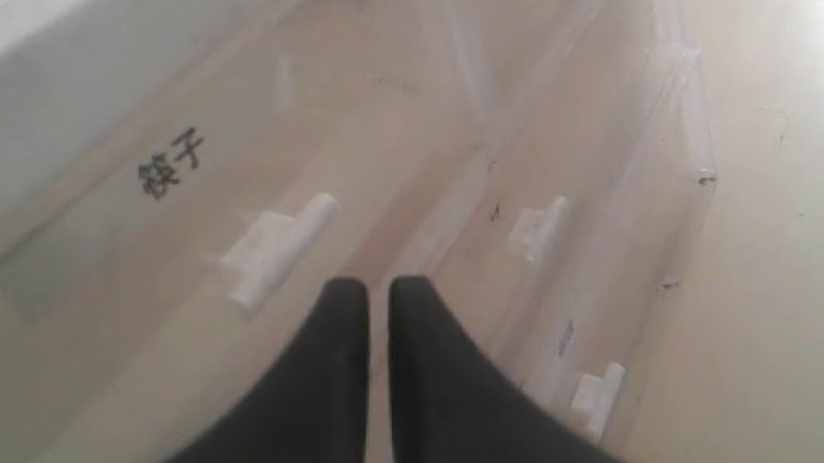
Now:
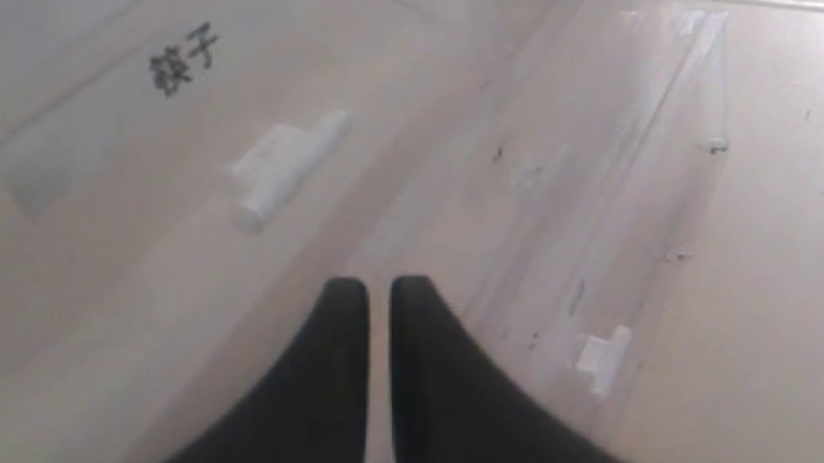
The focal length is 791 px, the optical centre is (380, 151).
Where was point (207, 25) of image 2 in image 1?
[192, 129]
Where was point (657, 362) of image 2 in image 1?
[655, 394]
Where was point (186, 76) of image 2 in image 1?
[173, 179]
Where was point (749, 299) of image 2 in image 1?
[739, 325]
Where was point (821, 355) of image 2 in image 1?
[812, 376]
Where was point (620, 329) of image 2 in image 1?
[612, 366]
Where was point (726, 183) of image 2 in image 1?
[709, 211]
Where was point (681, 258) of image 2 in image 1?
[667, 287]
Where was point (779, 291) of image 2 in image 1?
[767, 315]
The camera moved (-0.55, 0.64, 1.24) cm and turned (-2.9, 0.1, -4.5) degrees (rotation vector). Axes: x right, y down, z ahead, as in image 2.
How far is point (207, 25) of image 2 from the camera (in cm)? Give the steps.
In image 1: (192, 129)
Lens distortion: small
Corrected for the turn = (192, 129) rotated by (2.9, -0.1, 4.5) degrees = (194, 74)
Shift in y = 74 − 25 = 49 px
Pixels from centre = 74 − 151 = -77 px
Depth = (focal length × move down − pixels from centre × move ahead) / shift = (791 × 0.64 − (-77) × 1.24) / 49 = (506.24 − (-95.48)) / 49 = 601.72 / 49 = 12.3 cm
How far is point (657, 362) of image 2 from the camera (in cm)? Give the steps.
In image 1: (655, 394)
Lens distortion: small
Corrected for the turn = (655, 394) rotated by (2.9, -0.1, 4.5) degrees = (631, 371)
Shift in x = 631 − 657 = -26 px
Pixels from centre = 631 − 380 = 251 px
Depth = (focal length × move right − pixels from centre × move ahead) / shift = (791 × (-0.55) − 251 × 1.24) / (-26) = (-435.05 − 311.24) / (-26) = -746.29 / (-26) = 28.7 cm
